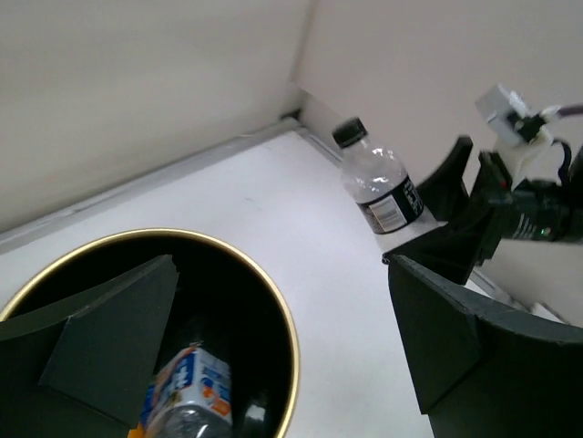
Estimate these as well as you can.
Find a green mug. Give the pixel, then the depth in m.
not found

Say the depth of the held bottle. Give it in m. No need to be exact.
0.33

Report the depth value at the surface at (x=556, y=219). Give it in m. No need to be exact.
0.30

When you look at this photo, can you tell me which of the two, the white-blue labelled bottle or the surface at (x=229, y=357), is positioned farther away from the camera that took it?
surface at (x=229, y=357)

